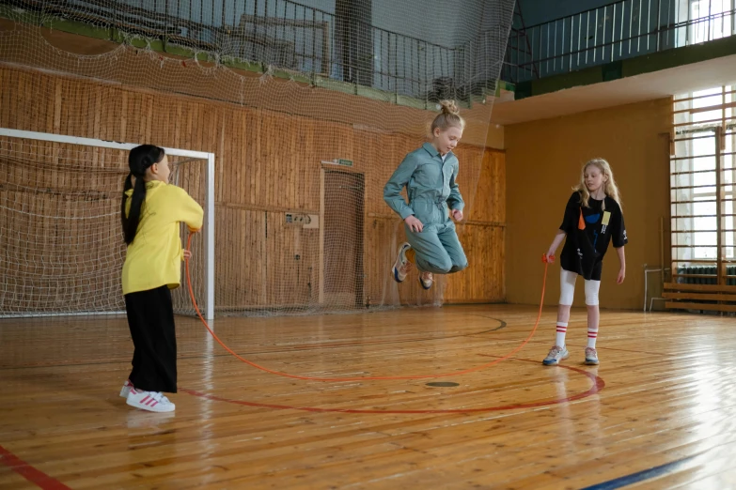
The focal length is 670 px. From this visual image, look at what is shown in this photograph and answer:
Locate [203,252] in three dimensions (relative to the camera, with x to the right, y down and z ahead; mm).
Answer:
(-2252, 109, 9117)

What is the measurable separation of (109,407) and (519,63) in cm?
1174

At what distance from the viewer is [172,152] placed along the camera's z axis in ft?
26.6

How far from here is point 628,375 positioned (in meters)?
4.09

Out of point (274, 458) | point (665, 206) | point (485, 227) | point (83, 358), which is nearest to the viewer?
point (274, 458)

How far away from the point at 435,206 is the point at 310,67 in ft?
17.5

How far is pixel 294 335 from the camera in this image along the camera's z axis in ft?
21.6

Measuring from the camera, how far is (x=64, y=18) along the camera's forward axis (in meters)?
7.35

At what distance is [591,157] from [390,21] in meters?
5.63

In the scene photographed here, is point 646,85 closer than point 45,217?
No

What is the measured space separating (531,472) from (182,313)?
755 centimetres

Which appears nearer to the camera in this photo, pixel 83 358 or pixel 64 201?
pixel 83 358

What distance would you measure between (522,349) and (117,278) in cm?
548

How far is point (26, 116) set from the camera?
8.12m

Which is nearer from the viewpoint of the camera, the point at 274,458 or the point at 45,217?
the point at 274,458

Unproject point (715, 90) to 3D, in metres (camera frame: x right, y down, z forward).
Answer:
(5.77, -2.56, 11.04)

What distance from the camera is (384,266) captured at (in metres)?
11.3

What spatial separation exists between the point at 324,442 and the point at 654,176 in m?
10.5

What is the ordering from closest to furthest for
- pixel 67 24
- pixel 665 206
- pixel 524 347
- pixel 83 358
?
pixel 83 358 → pixel 524 347 → pixel 67 24 → pixel 665 206

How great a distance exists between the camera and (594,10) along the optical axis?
12.5 m

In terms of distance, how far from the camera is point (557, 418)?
285cm

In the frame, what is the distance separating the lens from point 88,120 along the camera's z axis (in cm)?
854

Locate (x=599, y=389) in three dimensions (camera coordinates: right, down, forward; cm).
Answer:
(124, 78, 358)
